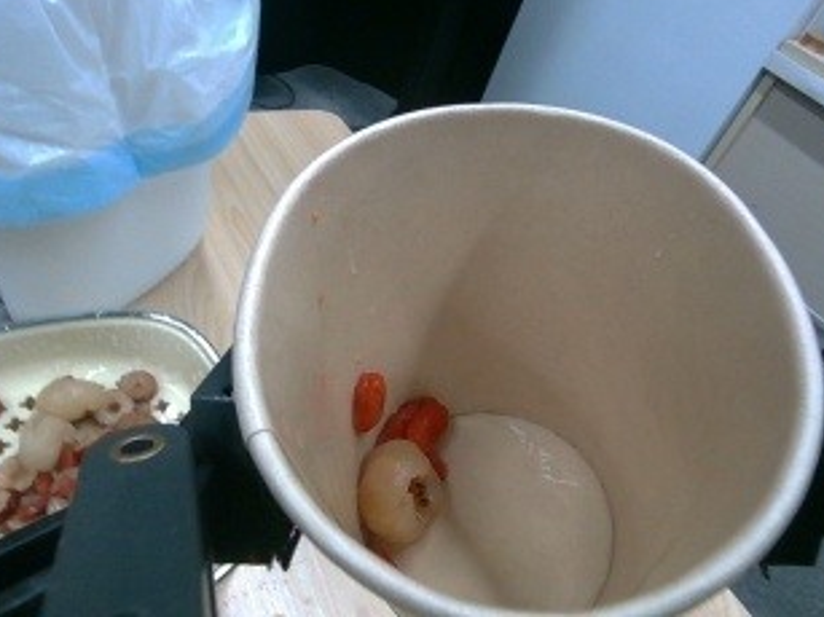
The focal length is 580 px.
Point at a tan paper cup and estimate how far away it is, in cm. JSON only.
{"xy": [511, 258], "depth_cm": 13.1}
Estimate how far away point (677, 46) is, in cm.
139.8
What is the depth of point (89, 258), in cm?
36.8
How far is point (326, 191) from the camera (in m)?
0.088
